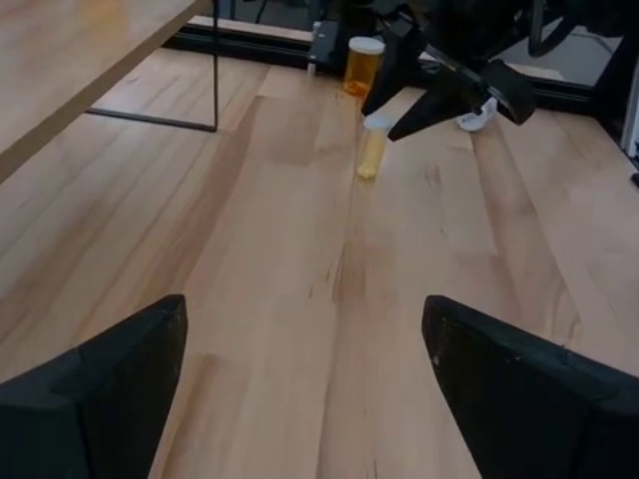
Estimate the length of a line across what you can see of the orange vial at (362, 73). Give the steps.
Physical size ≈ 8.1 cm
Edge pixels: (359, 96), (367, 37)
Size in pixels = √((367 - 359)² + (96 - 37)²) = 60 px
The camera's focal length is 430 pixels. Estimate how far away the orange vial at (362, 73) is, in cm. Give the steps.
Distance from the camera = focal length · physical size / size in pixels = 430 · 8.1 / 60 = 58.0 cm
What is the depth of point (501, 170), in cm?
48.8
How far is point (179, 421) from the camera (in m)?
0.25
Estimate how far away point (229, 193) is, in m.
0.41
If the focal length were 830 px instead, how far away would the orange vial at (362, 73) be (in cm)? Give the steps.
Distance from the camera = focal length · physical size / size in pixels = 830 · 8.1 / 60 = 112.0 cm
